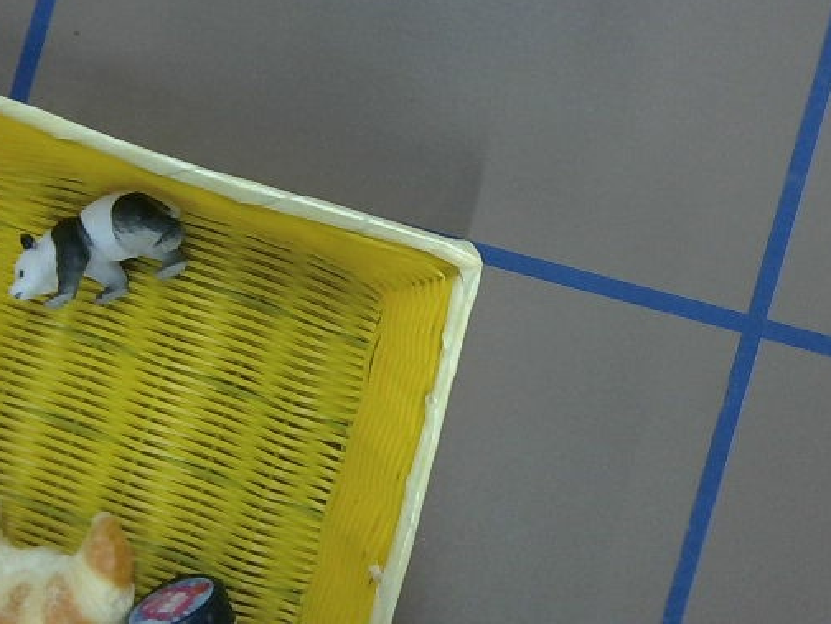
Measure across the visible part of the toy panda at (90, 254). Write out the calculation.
Actual size ~ 8.5 cm
Edges: (12, 286), (178, 220)
Size in the image = sqrt((178 - 12)**2 + (286 - 220)**2) = 179 px
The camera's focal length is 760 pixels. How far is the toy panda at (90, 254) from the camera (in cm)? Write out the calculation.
Depth = focal length * actual size / size in the image = 760 * 8.5 / 179 = 36.1 cm
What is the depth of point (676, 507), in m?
0.392
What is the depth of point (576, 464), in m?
0.393
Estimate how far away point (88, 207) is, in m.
0.370
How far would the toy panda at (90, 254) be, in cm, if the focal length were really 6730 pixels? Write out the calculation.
Depth = focal length * actual size / size in the image = 6730 * 8.5 / 179 = 319.6 cm
